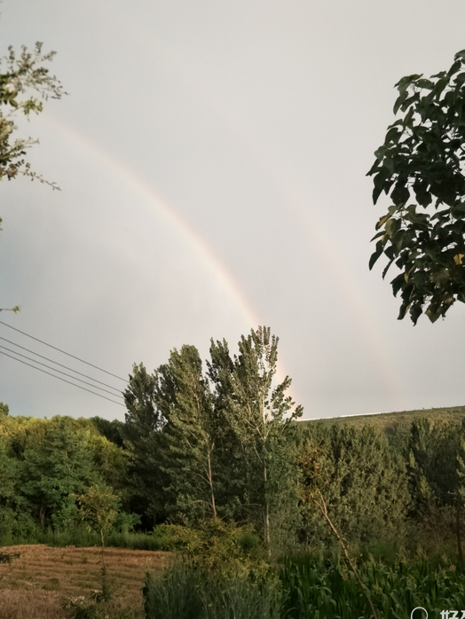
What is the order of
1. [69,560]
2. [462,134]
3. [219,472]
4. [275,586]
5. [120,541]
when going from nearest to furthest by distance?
1. [462,134]
2. [275,586]
3. [69,560]
4. [120,541]
5. [219,472]

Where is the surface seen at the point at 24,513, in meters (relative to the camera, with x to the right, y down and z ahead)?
(-9.46, 9.30, 26.81)

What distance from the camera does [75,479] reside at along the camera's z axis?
89.6 ft

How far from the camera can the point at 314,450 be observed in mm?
6236

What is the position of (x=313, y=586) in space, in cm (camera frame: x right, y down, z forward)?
(98, 335, 710)

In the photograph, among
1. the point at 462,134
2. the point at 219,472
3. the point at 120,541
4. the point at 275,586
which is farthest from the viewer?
the point at 219,472

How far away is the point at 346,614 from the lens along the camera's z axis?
5.93 meters

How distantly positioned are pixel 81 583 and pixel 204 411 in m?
13.0

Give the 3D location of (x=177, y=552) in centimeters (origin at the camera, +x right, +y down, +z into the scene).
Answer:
(-90, 394, 952)

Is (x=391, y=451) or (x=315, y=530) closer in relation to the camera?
(x=315, y=530)

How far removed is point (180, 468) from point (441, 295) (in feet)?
73.4

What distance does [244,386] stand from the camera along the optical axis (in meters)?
24.2

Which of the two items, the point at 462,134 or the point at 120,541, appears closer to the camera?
the point at 462,134

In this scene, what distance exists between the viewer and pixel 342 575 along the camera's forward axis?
7774 mm

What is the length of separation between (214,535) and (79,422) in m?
31.6

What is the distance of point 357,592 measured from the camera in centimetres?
656

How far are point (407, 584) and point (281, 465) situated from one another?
16103mm

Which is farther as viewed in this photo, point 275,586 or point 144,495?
point 144,495

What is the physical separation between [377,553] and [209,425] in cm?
1407

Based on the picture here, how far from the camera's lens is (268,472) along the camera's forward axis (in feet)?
73.5

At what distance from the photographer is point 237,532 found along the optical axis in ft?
29.2

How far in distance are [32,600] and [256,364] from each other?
13.7m

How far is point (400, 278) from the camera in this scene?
15.1ft
